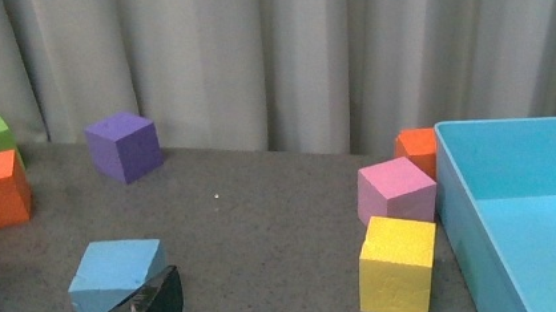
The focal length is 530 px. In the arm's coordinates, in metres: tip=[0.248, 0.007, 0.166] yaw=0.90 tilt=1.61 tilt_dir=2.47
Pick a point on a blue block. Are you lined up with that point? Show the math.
Blue block: pixel (115, 268)
Going straight down, the gripper lands: below the picture
Error right in the picture ≈ -0.198 m
Error up in the picture ≈ 0.256 m
Picture right, in the arm's axes = (cos(yaw), sin(yaw)) = (cos(0.90), sin(0.90)) = (0.622, 0.783)
Picture up, in the arm's axes = (-sin(yaw), cos(yaw)) = (-0.783, 0.622)
Move = error right × picture right + error up × picture up = -0.198 × (0.622, 0.783) + 0.256 × (-0.783, 0.622) = (-0.324, 0.004) m
Goal = tip + move = (0.248, 0.007) + (-0.324, 0.004) = (-0.076, 0.011) m
Distance to move = √((-0.324)² + 0.004²) = 0.324 m
Lined up (within 0.02 m)? 0.324 ≥ 0.02, so no
